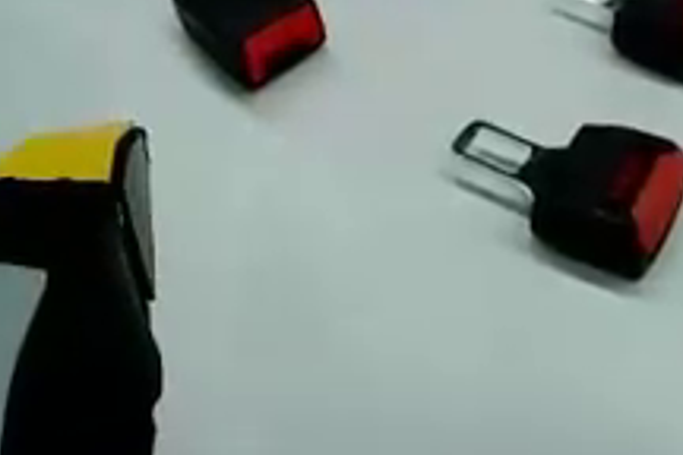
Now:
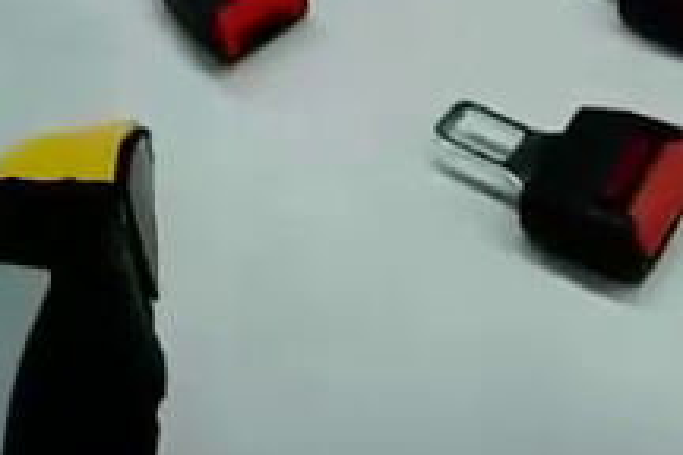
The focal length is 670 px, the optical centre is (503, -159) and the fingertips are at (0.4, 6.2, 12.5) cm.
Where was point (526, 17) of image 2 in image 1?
[526, 47]
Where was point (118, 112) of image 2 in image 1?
[115, 113]
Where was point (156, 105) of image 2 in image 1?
[181, 127]
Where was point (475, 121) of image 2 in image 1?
[488, 139]
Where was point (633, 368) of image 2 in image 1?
[633, 368]
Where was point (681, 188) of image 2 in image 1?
[674, 193]
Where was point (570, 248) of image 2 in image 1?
[576, 248]
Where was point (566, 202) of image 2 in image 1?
[574, 207]
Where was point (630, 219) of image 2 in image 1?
[632, 219]
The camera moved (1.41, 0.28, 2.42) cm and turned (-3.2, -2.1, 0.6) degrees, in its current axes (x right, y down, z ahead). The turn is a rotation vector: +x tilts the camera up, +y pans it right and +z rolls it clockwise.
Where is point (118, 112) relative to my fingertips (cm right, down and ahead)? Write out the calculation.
In image 1: (115, 113)
Lens distortion: too large to triangulate
Depth ~ 23.1 cm
Right of the camera ~ -16.2 cm
Down from the camera ~ 11.4 cm
Offset = (right, down, depth) - fingertips = (-16.2, 11.4, 23.1) - (0.4, 6.2, 12.5) = (-16.6, 5.2, 10.6) cm
Would the fingertips close on that exact spot? no
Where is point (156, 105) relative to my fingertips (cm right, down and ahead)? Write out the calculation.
In image 1: (181, 127)
Lens distortion: too large to triangulate
Depth ~ 23.7 cm
Right of the camera ~ -14.5 cm
Down from the camera ~ 11.1 cm
Offset = (right, down, depth) - fingertips = (-14.5, 11.1, 23.7) - (0.4, 6.2, 12.5) = (-14.9, 4.9, 11.2) cm
Would the fingertips close on that exact spot? no
